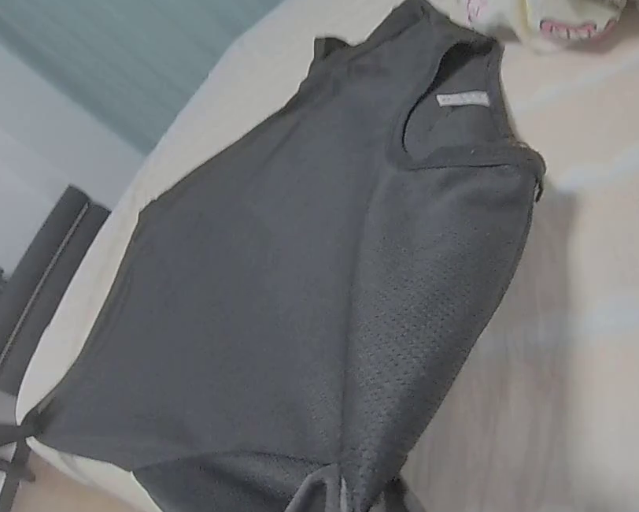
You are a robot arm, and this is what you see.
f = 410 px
Which of the spot at pixel (500,248) or the spot at pixel (451,24) is the shorter distance from the camera?
spot at pixel (500,248)

Between the spot at pixel (513,57) and the spot at pixel (134,135), which is nearer the lens?
spot at pixel (513,57)

Which one is closer to the lens, the spot at pixel (101,90) or the spot at pixel (42,38), in this image?
spot at pixel (42,38)

What is the depth value of the spot at pixel (576,313) in m? No need to be exact. Number only.
0.14

Please compute the straight-line distance between the spot at pixel (451,24) and the spot at pixel (513,57). Give it in m. No need to be exact. Number only.
0.07

